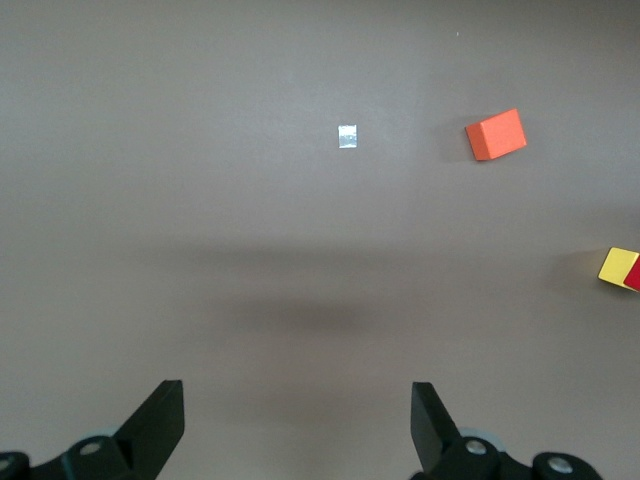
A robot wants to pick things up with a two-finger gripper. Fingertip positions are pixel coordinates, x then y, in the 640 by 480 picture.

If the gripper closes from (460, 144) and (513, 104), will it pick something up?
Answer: Yes

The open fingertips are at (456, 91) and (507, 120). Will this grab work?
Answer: No

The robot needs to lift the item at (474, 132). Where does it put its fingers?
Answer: [[480, 112], [500, 160]]

